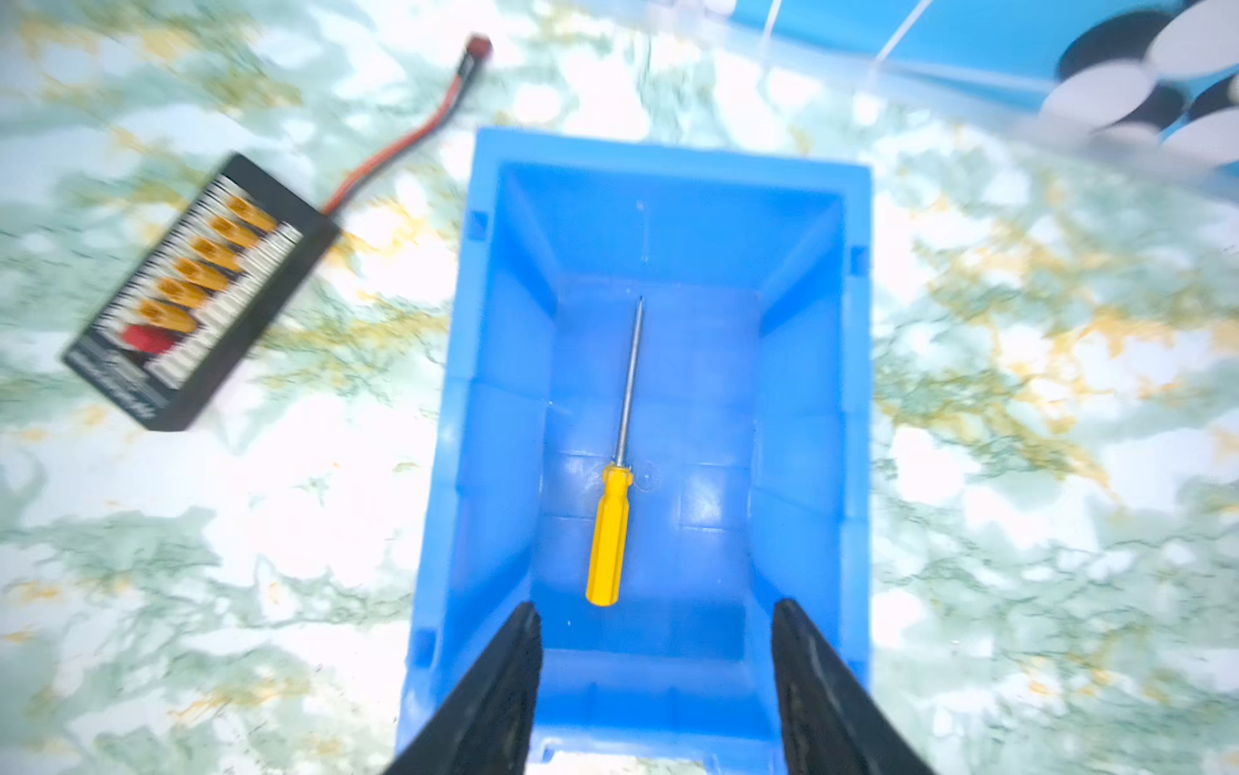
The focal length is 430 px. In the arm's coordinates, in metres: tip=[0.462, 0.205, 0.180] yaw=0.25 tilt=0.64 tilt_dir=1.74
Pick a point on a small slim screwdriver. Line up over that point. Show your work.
Small slim screwdriver: at (614, 510)
Where the gripper would land: (614, 532)
Gap right in the picture: about 0.000 m
Gap up in the picture: about 0.011 m
Picture right, in the arm's axes = (cos(yaw), sin(yaw)) = (cos(0.25), sin(0.25)) = (0.969, 0.247)
Picture up, in the arm's axes = (-sin(yaw), cos(yaw)) = (-0.247, 0.969)
Move = gap right * picture right + gap up * picture up = 0.000 * (0.969, 0.247) + 0.011 * (-0.247, 0.969) = (-0.003, 0.011) m
Target = tip + move = (0.462, 0.205) + (-0.003, 0.011) = (0.459, 0.216) m
Distance to move = sqrt((-0.003)^2 + 0.011^2) = 0.011 m
Lined up before the move (within 0.02 m)? 0.011 < 0.02, so yes
